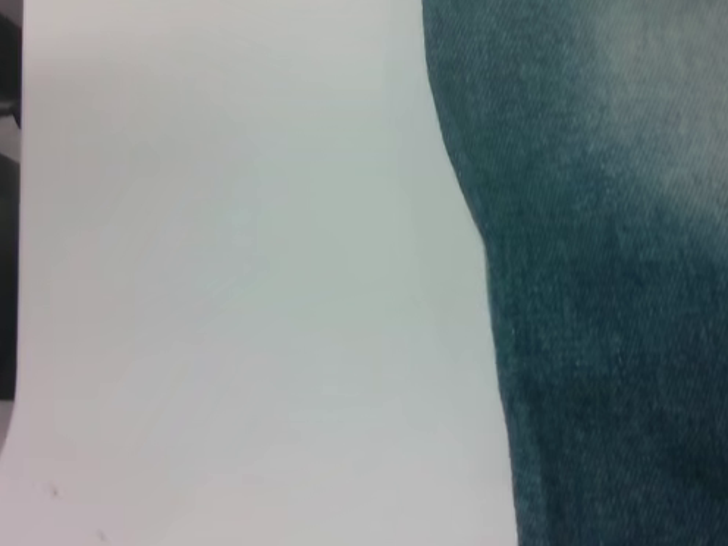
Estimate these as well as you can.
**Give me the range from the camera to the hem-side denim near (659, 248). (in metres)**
Approx. 0.203 m.

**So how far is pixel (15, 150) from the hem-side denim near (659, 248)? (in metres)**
Approx. 0.540 m.

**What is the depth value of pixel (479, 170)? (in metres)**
Approx. 0.222 m.

